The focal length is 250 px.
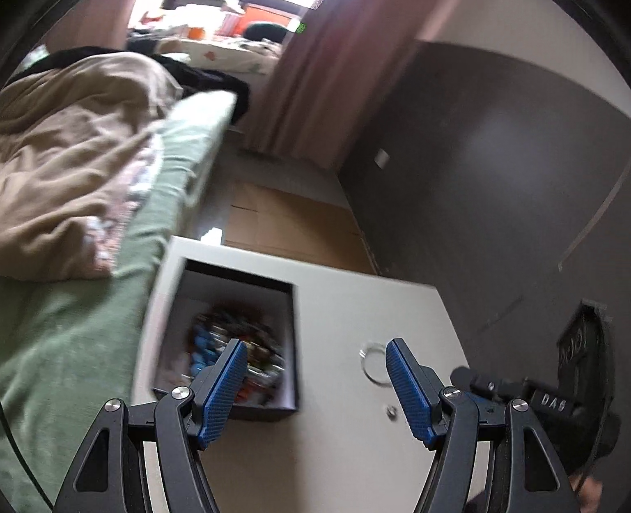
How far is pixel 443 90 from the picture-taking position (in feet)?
2.866

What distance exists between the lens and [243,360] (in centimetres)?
10.6

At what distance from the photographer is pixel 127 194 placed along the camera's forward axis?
0.869 feet

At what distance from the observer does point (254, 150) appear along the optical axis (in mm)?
1462

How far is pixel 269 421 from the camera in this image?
17.6 cm

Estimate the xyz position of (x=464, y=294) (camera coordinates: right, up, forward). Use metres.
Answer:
(0.477, -0.113, 0.703)

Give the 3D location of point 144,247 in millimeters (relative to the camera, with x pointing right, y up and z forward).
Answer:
(-206, 15, 254)

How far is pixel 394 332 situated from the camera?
316mm

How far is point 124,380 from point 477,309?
0.825m

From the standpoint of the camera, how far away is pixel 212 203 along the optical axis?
40.35 inches

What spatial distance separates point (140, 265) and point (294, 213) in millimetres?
1004

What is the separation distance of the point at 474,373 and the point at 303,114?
151.7cm

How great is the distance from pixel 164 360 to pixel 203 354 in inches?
1.27

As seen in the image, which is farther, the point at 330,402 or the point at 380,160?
the point at 380,160

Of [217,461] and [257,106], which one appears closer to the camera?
[217,461]

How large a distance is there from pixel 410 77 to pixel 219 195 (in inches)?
47.99

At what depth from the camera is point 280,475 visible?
147 mm

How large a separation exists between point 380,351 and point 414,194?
0.885 m

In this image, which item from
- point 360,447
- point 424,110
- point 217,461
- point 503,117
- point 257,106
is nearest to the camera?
point 217,461

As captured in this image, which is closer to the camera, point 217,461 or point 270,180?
point 217,461

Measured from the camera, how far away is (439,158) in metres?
0.890

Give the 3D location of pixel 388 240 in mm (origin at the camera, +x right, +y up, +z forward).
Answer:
(329, 73, 1116)

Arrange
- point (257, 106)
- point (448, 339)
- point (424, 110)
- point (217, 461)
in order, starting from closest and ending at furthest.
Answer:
point (217, 461)
point (448, 339)
point (424, 110)
point (257, 106)
